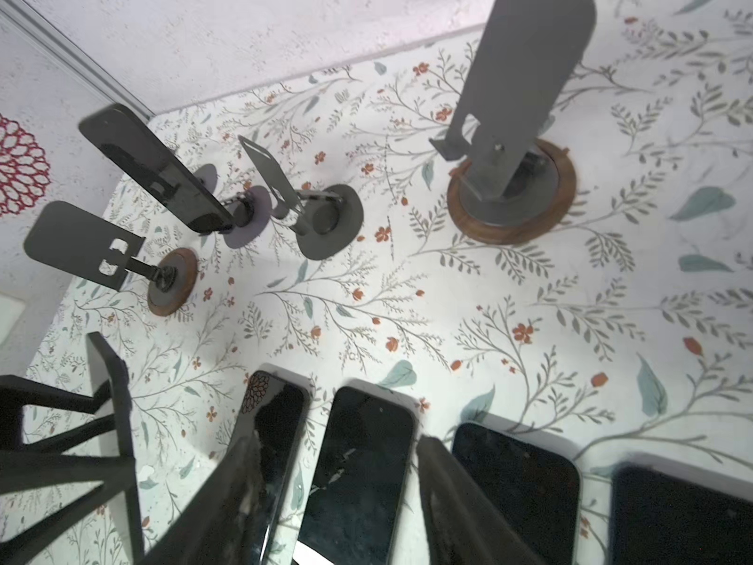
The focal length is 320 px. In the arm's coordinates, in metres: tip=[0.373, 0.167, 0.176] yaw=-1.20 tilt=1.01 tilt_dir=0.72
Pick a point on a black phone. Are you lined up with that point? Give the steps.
Black phone: pixel (117, 132)
Spot straight below the gripper: (444, 445)
Offset right in the image ≈ -0.209 m
Offset up in the image ≈ 0.228 m
Image right, in the arm's axes = (cos(yaw), sin(yaw)) = (cos(-1.20), sin(-1.20)) = (0.362, -0.932)
Image up, in the arm's axes = (-sin(yaw), cos(yaw)) = (0.932, 0.362)
Move = offset right × image right + offset up × image up = -0.209 × (0.362, -0.932) + 0.228 × (0.932, 0.362) = (0.137, 0.277) m
Target = tip + move = (0.373, 0.167) + (0.137, 0.277) = (0.510, 0.444) m
Distance to move = √(0.137² + 0.277²) = 0.309 m
Lined up (within 0.02 m)? 0.309 ≥ 0.02, so no
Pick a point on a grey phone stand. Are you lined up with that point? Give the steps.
Grey phone stand: pixel (73, 240)
Spot straight below the gripper: (444, 445)
Offset right in the image ≈ -0.360 m
Offset up in the image ≈ 0.196 m
Image right, in the arm's axes = (cos(yaw), sin(yaw)) = (cos(-1.20), sin(-1.20)) = (0.362, -0.932)
Image up, in the arm's axes = (-sin(yaw), cos(yaw)) = (0.932, 0.362)
Move = offset right × image right + offset up × image up = -0.360 × (0.362, -0.932) + 0.196 × (0.932, 0.362) = (0.052, 0.406) m
Target = tip + move = (0.373, 0.167) + (0.052, 0.406) = (0.425, 0.573) m
Distance to move = √(0.052² + 0.406²) = 0.409 m
Lined up (within 0.02 m)? 0.409 ≥ 0.02, so no
